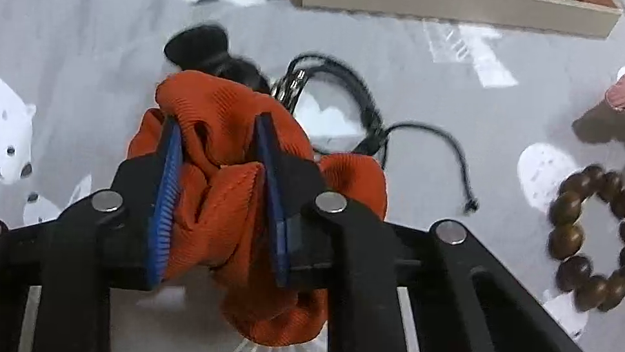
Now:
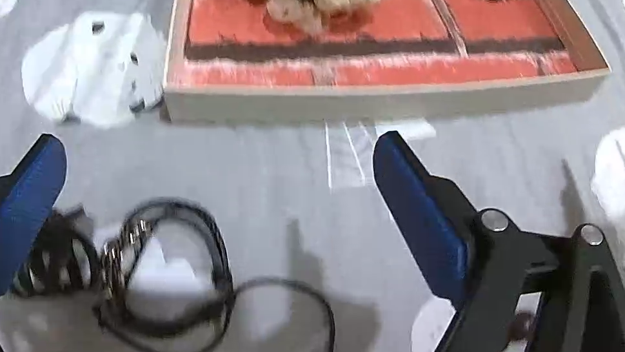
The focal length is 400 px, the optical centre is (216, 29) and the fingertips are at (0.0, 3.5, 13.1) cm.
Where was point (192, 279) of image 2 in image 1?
[344, 124]
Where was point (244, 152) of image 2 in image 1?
[366, 31]
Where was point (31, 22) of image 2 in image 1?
out of view
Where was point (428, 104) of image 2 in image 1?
[495, 11]
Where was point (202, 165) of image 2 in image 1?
[335, 37]
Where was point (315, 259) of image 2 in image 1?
[437, 110]
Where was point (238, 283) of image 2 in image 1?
[387, 125]
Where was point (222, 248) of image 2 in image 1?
[369, 96]
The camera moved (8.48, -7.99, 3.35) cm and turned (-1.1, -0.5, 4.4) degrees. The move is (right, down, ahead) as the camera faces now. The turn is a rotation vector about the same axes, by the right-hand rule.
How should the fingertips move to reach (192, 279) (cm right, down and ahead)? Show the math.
Match in image 1: (344, 124)
Lens distortion: too large to triangulate
Depth ≈ 16.5 cm
Right of the camera ≈ -1.2 cm
Down from the camera ≈ 12.1 cm
Offset = (right, down, depth) - fingertips = (-1.2, 12.1, 16.5) - (0.0, 3.5, 13.1) = (-1.2, 8.6, 3.4) cm
Between the fingers? no
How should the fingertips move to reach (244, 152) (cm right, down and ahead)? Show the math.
Match in image 1: (366, 31)
Lens distortion: small
With the camera's turn undone = (366, 31) rotated by (1.1, 0.5, -4.4) degrees = (369, 12)
Disparity in y = 12 - 152 = -140 px
Pixels from centre = 12 - 29 = -17 px
Depth = (focal length × move down - pixels from centre × move ahead) / disparity = (400 × (-7.99) - (-17) × 3.35) / (-140) = (-3196 - (-56.95)) / (-140) = -3139.05 / (-140) = 22.4 cm
Right of the camera ≈ 1.6 cm
Down from the camera ≈ 7.1 cm
Offset = (right, down, depth) - fingertips = (1.6, 7.1, 22.4) - (0.0, 3.5, 13.1) = (1.6, 3.6, 9.3) cm
Between the fingers? no
